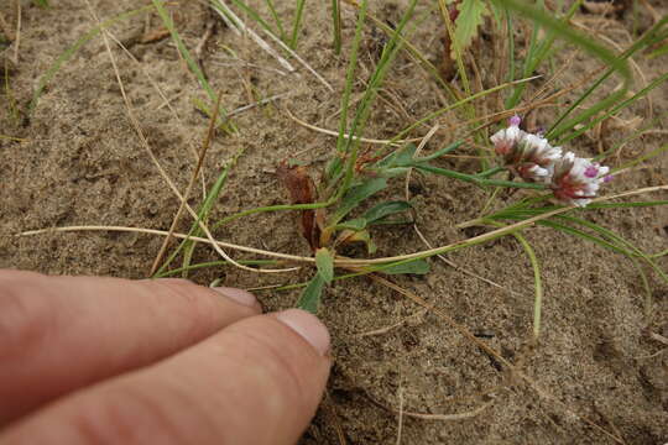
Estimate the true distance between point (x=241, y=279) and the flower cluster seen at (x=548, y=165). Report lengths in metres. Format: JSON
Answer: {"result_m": 0.091}
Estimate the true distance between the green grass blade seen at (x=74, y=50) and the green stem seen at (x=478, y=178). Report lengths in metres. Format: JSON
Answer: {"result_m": 0.140}
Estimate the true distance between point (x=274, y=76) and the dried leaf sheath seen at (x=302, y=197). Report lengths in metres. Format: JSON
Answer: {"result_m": 0.060}
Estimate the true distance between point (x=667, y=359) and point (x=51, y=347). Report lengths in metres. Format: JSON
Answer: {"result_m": 0.167}
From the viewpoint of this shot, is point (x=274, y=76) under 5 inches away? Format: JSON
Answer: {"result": false}
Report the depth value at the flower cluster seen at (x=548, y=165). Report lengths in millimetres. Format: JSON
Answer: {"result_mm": 173}
